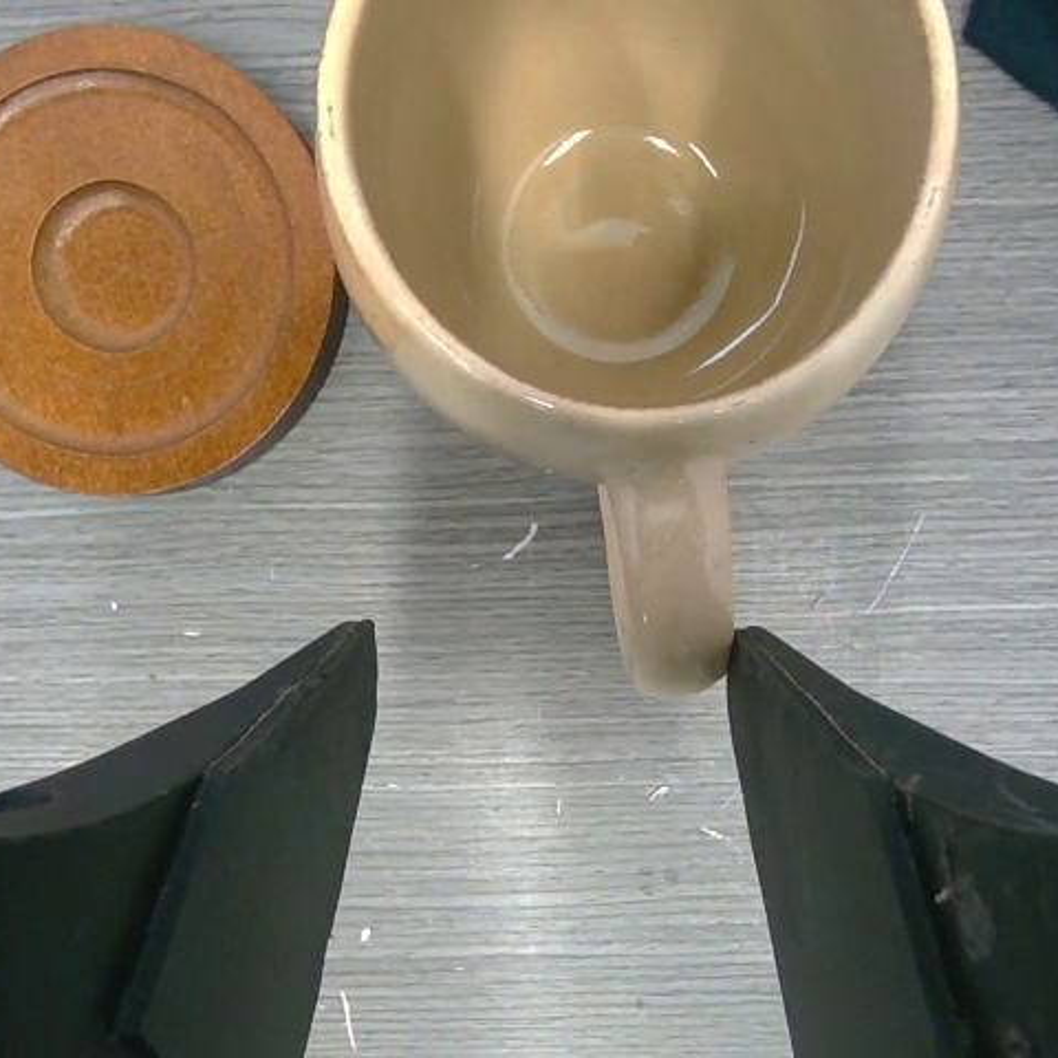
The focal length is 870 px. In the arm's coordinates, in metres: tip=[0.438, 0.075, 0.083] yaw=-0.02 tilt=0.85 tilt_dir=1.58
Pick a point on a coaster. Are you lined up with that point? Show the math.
Coaster: at (115, 292)
Where the gripper would land if lowered vertically: (563, 602)
Gap right in the image: about -0.110 m
Gap up in the image: about 0.077 m
Image right, in the arm's axes = (cos(yaw), sin(yaw)) = (cos(-0.02), sin(-0.02)) = (1.000, -0.020)
Image up, in the arm's axes = (-sin(yaw), cos(yaw)) = (0.020, 1.000)
Move = gap right * image right + gap up * image up = -0.110 * (1.000, -0.020) + 0.077 * (0.020, 1.000) = (-0.108, 0.079) m
Target = tip + move = (0.438, 0.075) + (-0.108, 0.079) = (0.330, 0.154) m
Length of the move = sqrt((-0.108)^2 + 0.079^2) = 0.134 m
Lined up (within 0.02 m)? 0.134 >= 0.02, so no
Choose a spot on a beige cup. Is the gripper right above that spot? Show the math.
Beige cup: at (633, 230)
Where the gripper would land if lowered vertically: (563, 602)
Gap right in the image: about 0.016 m
Gap up in the image: about 0.088 m
Image right, in the arm's axes = (cos(yaw), sin(yaw)) = (cos(-0.02), sin(-0.02)) = (1.000, -0.020)
Image up, in the arm's axes = (-sin(yaw), cos(yaw)) = (0.020, 1.000)
Move = gap right * image right + gap up * image up = 0.016 * (1.000, -0.020) + 0.088 * (0.020, 1.000) = (0.018, 0.088) m
Target = tip + move = (0.438, 0.075) + (0.018, 0.088) = (0.456, 0.163) m
Length of the move = sqrt(0.018^2 + 0.088^2) = 0.090 m
Lined up (within 0.02 m)? 0.090 >= 0.02, so no
